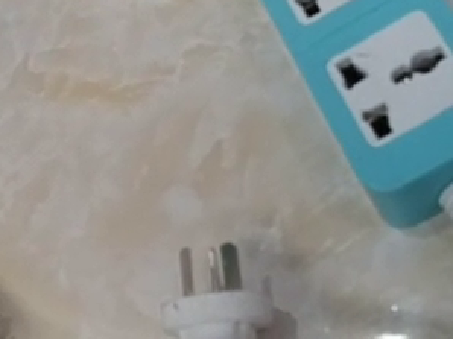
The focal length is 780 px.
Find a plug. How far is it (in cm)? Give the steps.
Location: (213, 323)
Edge pixels: (178, 337), (266, 299)
Apparent span = √((266 - 178)² + (337 - 299)²) = 96 px
True span ≈ 2.8 cm
Depth = focal length · true span / apparent span = 780 · 2.8 / 96 = 22.8 cm
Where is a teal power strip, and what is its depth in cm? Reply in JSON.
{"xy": [412, 101], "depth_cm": 21.3}
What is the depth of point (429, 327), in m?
0.219
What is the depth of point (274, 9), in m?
0.247
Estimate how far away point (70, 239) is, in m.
0.292
